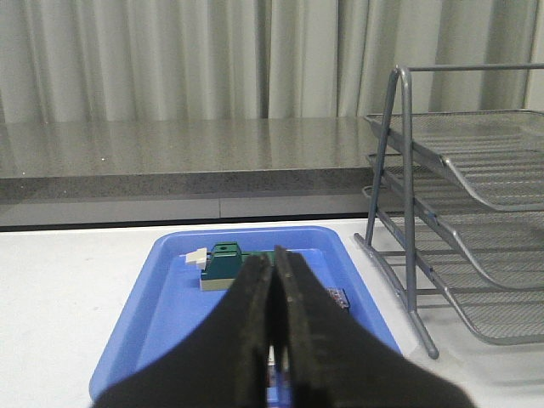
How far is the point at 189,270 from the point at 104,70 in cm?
83.0

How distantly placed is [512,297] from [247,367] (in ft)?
1.610

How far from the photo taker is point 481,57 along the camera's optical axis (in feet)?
3.981

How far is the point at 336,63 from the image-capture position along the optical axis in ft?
3.983

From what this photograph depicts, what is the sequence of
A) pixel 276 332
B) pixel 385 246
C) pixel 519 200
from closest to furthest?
1. pixel 276 332
2. pixel 519 200
3. pixel 385 246

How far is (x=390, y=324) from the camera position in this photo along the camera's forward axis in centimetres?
45.7

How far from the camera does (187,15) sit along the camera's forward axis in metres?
1.156

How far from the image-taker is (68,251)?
64.4 cm

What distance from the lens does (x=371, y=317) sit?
41.5 centimetres

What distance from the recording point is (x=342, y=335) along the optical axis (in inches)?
2.97

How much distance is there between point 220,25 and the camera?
3.843 feet

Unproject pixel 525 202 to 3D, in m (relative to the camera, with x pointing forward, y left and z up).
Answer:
(0.367, -0.221, -0.015)

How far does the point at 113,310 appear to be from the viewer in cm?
49.0

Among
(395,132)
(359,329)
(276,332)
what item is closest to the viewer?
(359,329)

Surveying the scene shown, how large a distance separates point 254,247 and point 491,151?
13.58 inches

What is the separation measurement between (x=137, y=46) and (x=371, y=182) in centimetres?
81.1

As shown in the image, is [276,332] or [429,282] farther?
[429,282]

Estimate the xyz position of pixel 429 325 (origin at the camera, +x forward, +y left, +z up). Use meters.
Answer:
(0.455, -0.170, -0.153)

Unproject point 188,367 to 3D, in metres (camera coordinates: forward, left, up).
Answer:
(0.067, 0.013, -0.029)

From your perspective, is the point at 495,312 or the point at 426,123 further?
the point at 426,123

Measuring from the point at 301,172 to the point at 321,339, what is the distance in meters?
0.646

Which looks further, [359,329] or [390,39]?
[390,39]

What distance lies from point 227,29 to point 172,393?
1225mm
